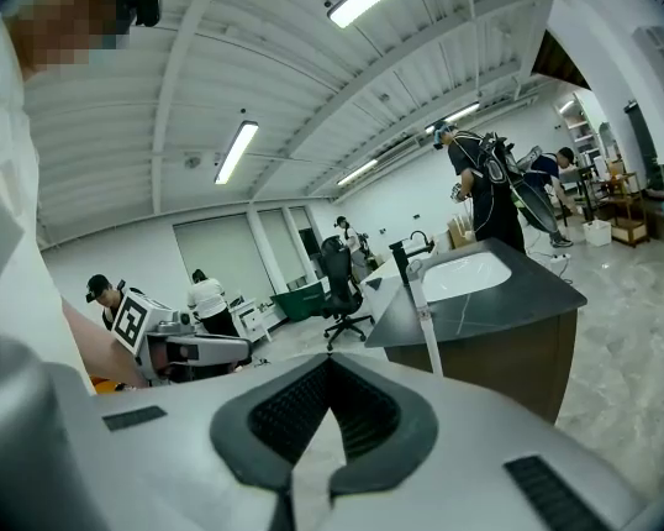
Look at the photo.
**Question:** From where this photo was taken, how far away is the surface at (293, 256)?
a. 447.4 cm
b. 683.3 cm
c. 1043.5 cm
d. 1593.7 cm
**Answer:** a. 447.4 cm

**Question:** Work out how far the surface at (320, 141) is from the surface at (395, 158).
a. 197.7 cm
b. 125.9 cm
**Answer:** a. 197.7 cm

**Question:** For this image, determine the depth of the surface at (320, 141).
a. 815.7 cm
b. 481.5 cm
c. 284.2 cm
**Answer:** c. 284.2 cm

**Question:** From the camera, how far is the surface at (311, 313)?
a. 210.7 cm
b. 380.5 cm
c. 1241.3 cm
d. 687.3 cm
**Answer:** a. 210.7 cm

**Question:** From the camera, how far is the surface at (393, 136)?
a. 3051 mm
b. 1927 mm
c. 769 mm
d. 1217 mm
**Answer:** a. 3051 mm

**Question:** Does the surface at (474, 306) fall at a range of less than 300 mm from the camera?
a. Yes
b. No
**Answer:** b. No

